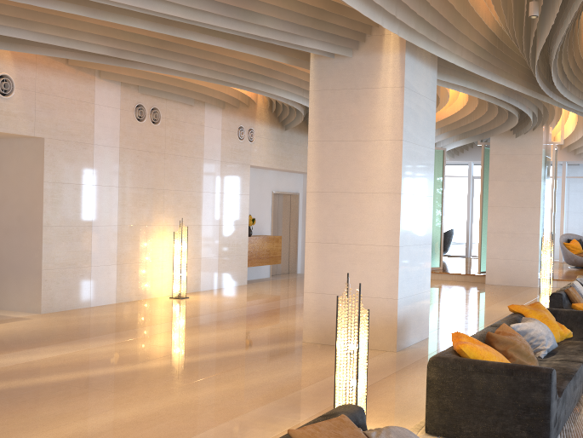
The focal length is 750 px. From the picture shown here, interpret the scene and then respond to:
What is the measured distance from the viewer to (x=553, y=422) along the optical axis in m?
5.09

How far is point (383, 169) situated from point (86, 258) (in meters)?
5.62

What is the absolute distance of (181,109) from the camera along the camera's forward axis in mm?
14369

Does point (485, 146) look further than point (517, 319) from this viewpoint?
Yes

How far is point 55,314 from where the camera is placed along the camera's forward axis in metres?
11.5

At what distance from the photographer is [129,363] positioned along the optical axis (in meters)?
8.00

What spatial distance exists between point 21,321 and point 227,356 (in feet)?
12.4

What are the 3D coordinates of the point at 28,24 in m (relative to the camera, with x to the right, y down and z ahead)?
(-2.95, -2.19, 8.83)

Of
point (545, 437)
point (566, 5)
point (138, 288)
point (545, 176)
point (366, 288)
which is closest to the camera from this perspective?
point (545, 437)

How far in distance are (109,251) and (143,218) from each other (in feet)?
3.31

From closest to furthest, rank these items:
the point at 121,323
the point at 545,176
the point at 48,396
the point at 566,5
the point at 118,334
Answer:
the point at 48,396
the point at 566,5
the point at 118,334
the point at 121,323
the point at 545,176

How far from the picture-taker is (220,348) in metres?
8.90

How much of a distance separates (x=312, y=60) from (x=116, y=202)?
501 centimetres

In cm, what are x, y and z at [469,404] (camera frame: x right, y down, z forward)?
(127, 132, 528)

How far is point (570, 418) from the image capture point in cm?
594

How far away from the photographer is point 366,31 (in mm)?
8912

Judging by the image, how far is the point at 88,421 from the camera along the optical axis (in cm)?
584

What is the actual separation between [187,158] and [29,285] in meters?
4.13

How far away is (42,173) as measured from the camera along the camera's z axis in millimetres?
11499

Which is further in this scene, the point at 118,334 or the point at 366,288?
the point at 118,334

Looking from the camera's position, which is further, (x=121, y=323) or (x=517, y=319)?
(x=121, y=323)

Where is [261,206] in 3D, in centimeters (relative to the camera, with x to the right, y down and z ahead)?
(-70, -29, 1805)

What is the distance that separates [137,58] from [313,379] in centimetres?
499
